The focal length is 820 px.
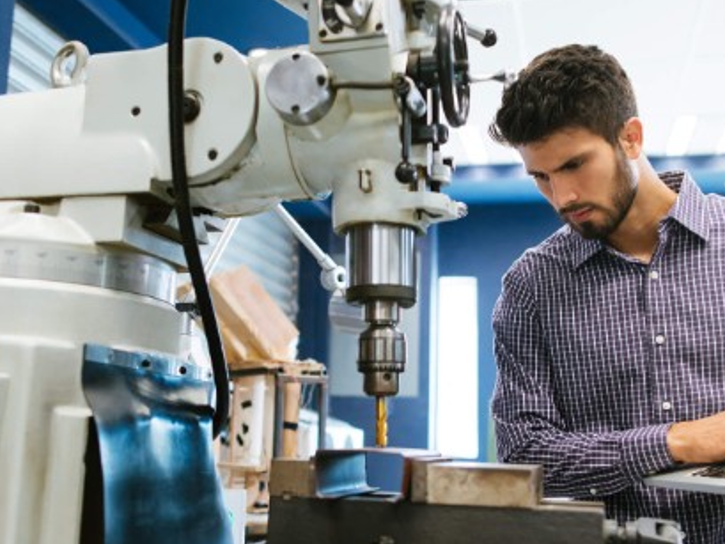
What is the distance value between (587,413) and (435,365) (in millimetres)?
4109

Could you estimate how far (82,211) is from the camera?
84 cm

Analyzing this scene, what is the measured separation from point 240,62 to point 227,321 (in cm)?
195

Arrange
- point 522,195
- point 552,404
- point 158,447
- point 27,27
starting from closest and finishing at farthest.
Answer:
point 158,447 < point 552,404 < point 27,27 < point 522,195

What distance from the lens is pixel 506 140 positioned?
144 centimetres

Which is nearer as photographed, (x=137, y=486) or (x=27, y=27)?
(x=137, y=486)

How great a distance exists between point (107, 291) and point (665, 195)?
0.97 metres

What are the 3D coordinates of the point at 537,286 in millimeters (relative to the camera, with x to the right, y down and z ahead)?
(301, 25, 1391)

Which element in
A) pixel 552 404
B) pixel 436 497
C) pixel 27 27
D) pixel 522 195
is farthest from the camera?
pixel 522 195

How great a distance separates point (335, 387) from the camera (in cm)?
536

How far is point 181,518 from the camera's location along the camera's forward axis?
851 millimetres

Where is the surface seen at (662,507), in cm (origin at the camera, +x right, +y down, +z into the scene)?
(45, 35, 120)

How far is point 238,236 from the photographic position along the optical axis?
436cm

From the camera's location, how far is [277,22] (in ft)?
10.0

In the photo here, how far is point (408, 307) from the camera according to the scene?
32.2 inches

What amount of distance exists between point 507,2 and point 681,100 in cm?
126

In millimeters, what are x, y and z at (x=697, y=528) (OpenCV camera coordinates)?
(494, 379, 1180)

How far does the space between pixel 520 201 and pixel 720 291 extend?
13.8 feet

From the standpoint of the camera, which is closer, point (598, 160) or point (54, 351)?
point (54, 351)

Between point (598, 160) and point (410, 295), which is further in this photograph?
point (598, 160)

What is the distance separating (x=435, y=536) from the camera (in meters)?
0.69

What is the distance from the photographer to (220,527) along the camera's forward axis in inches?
36.6

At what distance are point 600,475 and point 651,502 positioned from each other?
13cm
